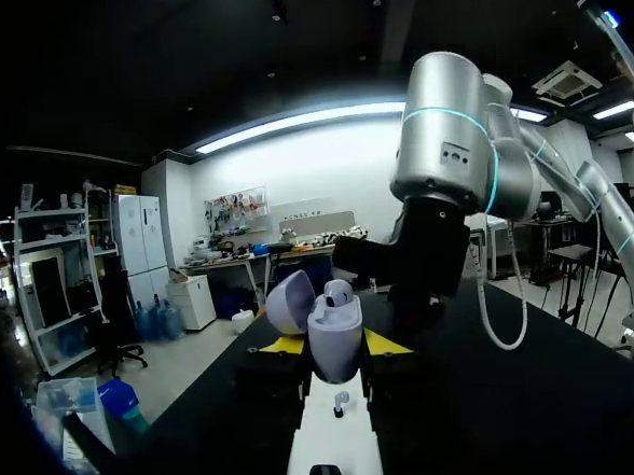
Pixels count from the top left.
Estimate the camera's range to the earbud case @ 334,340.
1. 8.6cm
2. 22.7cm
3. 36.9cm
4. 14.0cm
1
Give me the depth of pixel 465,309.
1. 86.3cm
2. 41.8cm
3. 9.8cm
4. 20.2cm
2
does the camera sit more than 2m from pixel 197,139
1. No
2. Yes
2
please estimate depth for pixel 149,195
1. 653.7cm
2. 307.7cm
2
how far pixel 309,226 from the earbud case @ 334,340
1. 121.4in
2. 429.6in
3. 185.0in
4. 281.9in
1
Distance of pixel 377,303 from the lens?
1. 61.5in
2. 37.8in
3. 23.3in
3
